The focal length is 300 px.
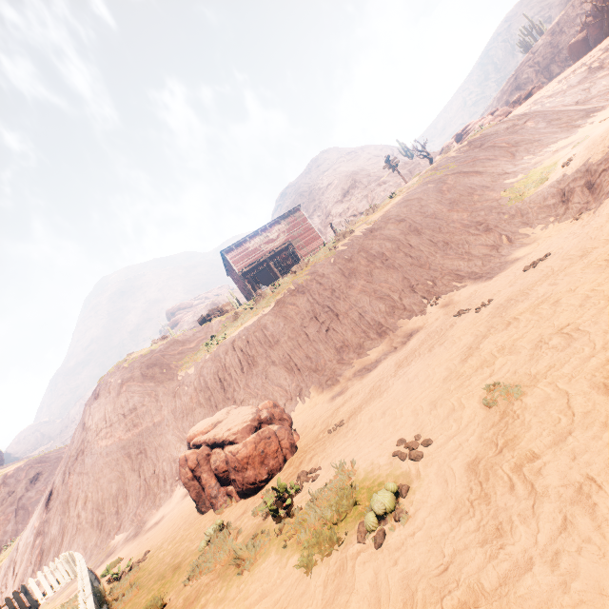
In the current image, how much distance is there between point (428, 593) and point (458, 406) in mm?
2783

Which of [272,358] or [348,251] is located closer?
[272,358]

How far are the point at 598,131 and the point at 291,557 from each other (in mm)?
17719

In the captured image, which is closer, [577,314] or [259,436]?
[577,314]

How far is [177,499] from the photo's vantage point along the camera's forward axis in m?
11.9

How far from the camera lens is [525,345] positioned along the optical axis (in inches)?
200

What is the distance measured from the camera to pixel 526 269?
908 centimetres

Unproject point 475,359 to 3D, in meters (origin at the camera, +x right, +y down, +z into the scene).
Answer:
(3.31, 1.06, 5.91)

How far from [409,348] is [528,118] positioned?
19730 millimetres

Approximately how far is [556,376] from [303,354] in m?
10.5

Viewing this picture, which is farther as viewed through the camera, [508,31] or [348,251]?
[508,31]

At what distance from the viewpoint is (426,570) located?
2.72 meters

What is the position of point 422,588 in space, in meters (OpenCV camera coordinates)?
(1.01, 2.41, 2.58)

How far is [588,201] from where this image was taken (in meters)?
10.3

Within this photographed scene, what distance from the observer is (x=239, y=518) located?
21.5 ft

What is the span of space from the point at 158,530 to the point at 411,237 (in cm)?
1570

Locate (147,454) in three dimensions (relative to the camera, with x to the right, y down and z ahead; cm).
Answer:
(-743, 711, 1445)

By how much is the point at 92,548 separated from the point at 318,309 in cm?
1395

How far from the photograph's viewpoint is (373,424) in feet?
20.7

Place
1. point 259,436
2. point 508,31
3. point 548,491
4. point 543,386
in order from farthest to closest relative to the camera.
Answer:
1. point 508,31
2. point 259,436
3. point 543,386
4. point 548,491

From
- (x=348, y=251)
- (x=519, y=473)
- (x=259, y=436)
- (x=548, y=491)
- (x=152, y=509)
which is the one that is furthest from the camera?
(x=348, y=251)

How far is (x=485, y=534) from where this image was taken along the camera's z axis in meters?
2.66

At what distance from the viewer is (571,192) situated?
36.6 ft
